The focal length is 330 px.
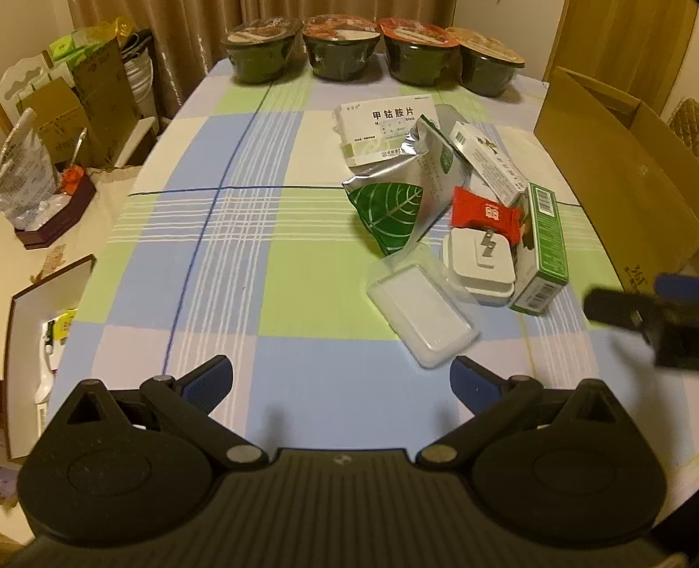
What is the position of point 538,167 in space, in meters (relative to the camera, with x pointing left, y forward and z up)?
(-0.265, 0.391, 0.161)

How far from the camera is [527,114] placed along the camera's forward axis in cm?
48.3

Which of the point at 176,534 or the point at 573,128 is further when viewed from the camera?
the point at 573,128

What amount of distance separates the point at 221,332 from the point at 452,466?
0.224 meters

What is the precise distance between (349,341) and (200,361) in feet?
0.377

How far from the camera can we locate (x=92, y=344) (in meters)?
0.229

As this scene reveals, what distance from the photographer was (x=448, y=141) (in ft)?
1.207

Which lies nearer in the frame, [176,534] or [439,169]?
[176,534]

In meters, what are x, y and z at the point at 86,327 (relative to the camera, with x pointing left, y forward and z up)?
(0.243, 0.237, -0.041)

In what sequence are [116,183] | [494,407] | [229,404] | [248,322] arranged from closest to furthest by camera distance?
[494,407] < [229,404] < [248,322] < [116,183]

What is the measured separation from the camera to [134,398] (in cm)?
8.0

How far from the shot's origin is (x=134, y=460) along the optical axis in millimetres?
50

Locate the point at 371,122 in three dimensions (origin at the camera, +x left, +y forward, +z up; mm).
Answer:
(-24, 334, 176)

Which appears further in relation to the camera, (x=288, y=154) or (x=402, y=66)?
(x=402, y=66)

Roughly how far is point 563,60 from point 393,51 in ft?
1.595

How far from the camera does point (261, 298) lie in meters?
0.266

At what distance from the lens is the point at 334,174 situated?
356 mm

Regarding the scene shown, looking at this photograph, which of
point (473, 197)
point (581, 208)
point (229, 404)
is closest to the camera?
point (229, 404)

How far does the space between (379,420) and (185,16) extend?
1.671m

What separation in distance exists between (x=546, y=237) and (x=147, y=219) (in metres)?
0.391

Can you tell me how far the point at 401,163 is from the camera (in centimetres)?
27.4

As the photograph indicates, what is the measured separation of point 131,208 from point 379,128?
0.299 metres

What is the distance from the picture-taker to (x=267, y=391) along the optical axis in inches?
8.77
